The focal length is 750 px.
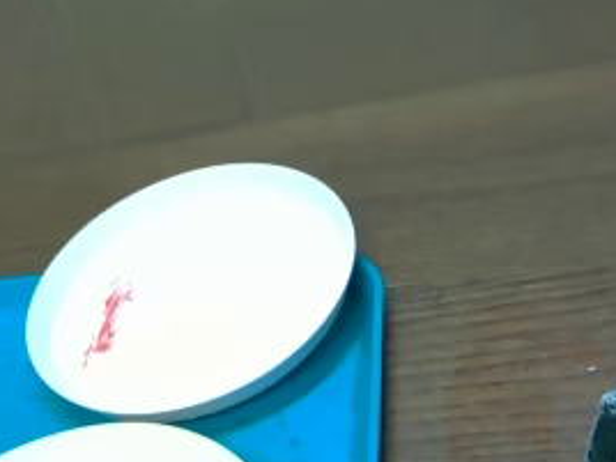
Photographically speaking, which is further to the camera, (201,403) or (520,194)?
(520,194)

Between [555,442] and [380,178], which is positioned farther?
[380,178]

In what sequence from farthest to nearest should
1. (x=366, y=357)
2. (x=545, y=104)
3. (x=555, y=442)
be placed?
(x=545, y=104) → (x=366, y=357) → (x=555, y=442)

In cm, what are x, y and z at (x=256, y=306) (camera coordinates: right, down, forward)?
(-2.9, 4.0, 40.4)

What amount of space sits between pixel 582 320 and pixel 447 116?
0.800 ft

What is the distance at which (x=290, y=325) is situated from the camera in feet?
1.25

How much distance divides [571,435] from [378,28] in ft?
1.23

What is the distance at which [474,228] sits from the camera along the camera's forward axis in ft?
1.44

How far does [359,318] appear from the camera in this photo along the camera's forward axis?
0.38 metres

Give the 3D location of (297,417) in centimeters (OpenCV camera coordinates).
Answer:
(-0.6, 8.2, 34.2)

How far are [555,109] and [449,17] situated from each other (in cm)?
11.1

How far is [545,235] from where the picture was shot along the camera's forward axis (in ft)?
1.37

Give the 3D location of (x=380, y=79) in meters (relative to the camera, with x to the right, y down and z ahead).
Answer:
(0.058, -0.125, 0.614)

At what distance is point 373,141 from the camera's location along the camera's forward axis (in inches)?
21.93

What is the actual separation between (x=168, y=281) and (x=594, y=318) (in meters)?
0.23

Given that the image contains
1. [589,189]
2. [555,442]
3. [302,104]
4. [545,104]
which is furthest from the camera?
[302,104]

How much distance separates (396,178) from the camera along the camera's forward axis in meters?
0.51

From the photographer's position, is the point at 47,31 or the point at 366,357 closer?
the point at 366,357

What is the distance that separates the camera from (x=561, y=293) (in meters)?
0.38

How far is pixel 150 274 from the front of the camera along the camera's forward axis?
444 mm

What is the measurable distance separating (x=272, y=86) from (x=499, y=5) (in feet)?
0.63

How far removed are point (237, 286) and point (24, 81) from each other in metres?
0.36

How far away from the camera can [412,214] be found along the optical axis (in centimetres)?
46.4
